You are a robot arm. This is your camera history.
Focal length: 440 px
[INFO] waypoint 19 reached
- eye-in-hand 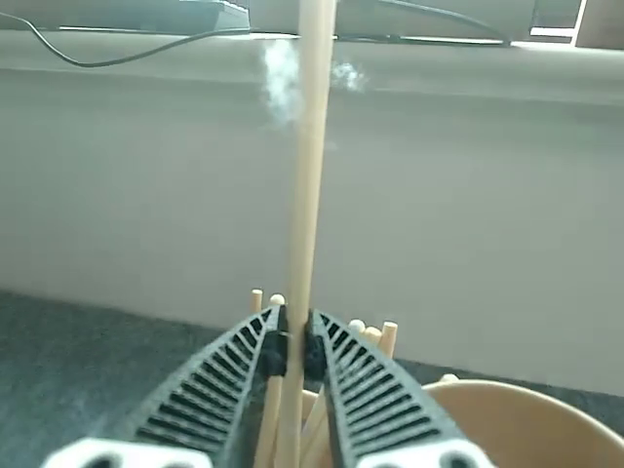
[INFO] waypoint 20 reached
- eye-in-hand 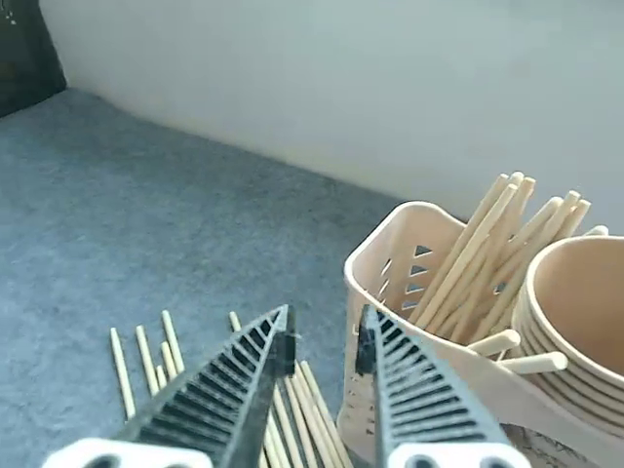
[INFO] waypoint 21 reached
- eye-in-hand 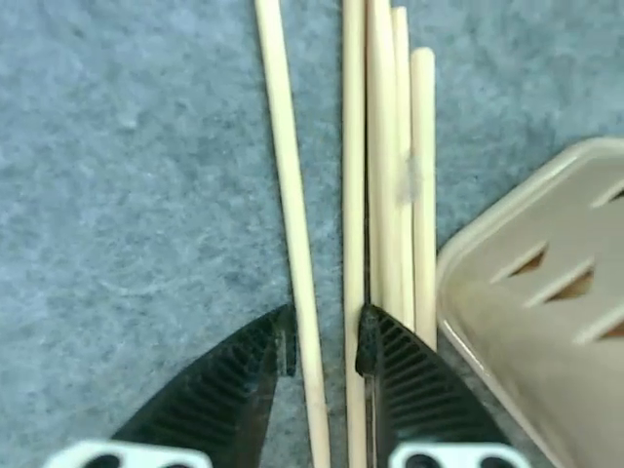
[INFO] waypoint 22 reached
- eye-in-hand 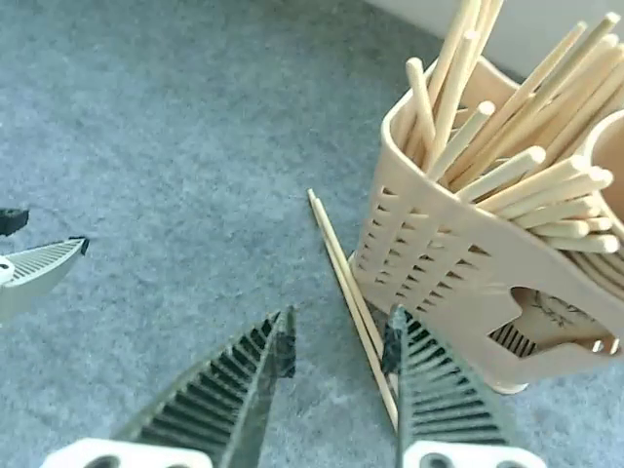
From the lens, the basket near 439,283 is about 24 cm away.
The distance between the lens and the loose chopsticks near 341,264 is 32 cm.
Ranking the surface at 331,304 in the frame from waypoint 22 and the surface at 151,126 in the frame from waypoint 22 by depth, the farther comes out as the surface at 151,126 in the frame from waypoint 22.
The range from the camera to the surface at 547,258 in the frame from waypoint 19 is 34 cm.
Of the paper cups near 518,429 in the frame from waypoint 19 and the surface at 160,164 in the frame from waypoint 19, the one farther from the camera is the surface at 160,164 in the frame from waypoint 19.
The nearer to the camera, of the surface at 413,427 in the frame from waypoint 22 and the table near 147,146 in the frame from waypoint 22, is the surface at 413,427 in the frame from waypoint 22.
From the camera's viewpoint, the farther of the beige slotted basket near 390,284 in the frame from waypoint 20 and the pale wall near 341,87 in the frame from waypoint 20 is the pale wall.
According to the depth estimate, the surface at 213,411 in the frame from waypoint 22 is 9 cm from the camera.
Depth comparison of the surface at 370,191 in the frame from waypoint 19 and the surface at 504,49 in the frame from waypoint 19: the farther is the surface at 370,191 in the frame from waypoint 19.
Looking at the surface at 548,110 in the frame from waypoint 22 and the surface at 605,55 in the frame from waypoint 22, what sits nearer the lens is the surface at 605,55 in the frame from waypoint 22.
